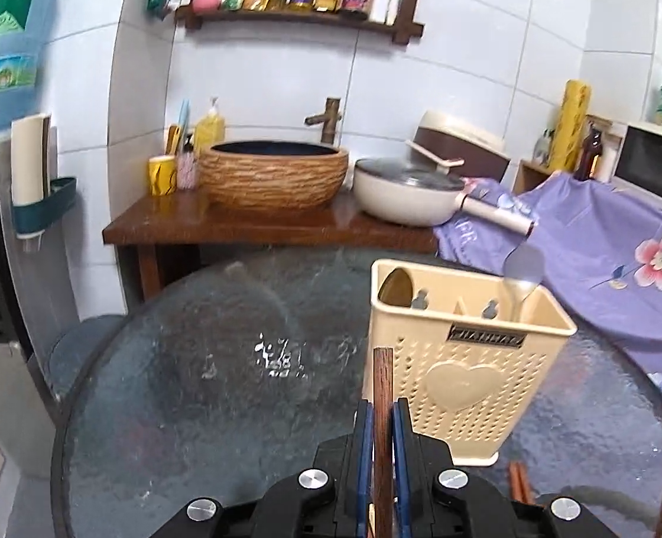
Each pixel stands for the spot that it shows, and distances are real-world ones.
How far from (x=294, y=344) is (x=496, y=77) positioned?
121.8cm

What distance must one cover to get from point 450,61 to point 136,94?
3.245 feet

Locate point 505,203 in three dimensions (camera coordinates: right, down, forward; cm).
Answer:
(42.6, -17.4, 82.2)

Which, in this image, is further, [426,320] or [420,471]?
[426,320]

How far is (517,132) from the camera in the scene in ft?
3.924

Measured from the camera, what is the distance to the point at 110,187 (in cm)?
75.7

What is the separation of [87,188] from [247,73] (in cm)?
60.7

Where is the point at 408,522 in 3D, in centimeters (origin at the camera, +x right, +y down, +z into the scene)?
(1.5, 5.2, 6.1)

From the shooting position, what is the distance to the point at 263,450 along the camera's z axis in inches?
11.25

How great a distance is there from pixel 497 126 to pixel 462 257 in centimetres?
69.1

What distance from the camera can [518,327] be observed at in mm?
206

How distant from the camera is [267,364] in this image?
393 mm

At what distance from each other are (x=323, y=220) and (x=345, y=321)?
41.1 cm

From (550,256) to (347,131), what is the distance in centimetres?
75.4

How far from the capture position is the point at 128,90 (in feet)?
2.451

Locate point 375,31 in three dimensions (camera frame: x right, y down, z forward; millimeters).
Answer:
(107, -770, 979)

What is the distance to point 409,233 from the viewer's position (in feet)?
2.774

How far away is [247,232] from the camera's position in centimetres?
77.9

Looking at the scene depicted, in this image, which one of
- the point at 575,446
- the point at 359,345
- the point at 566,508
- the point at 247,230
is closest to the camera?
the point at 566,508

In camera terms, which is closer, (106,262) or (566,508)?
(566,508)

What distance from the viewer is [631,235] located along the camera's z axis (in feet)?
2.331

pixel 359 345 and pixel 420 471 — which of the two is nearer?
pixel 420 471

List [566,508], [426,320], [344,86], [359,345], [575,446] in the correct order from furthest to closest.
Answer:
[344,86] > [359,345] > [575,446] > [426,320] > [566,508]
